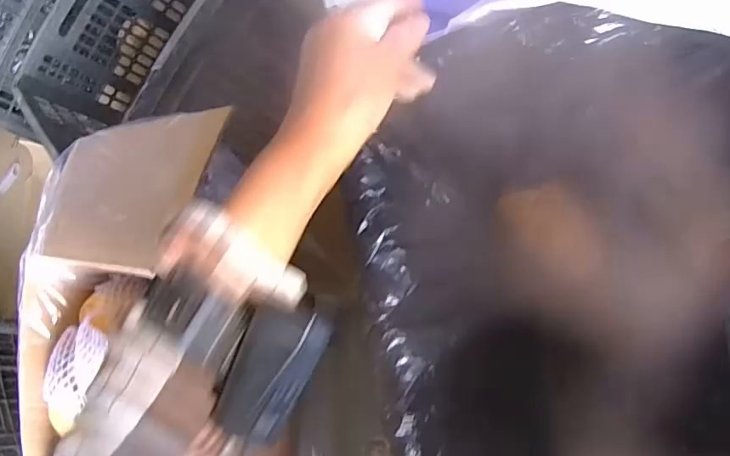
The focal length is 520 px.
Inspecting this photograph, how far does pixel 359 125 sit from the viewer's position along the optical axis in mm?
282

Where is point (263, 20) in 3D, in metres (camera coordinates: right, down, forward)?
(-0.122, -0.231, 0.551)

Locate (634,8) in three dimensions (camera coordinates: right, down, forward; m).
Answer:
(0.185, -0.162, 0.314)

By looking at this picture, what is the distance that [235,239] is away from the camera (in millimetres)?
252

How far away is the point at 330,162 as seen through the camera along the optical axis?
277 mm

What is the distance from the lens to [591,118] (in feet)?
1.477

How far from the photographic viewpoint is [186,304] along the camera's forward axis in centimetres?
23.5

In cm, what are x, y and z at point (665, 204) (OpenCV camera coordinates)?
(28.9, -2.5, 44.8)

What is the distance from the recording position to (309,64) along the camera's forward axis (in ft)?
0.932

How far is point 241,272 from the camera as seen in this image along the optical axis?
253 millimetres

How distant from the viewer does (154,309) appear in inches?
9.33

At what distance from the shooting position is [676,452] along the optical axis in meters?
0.465
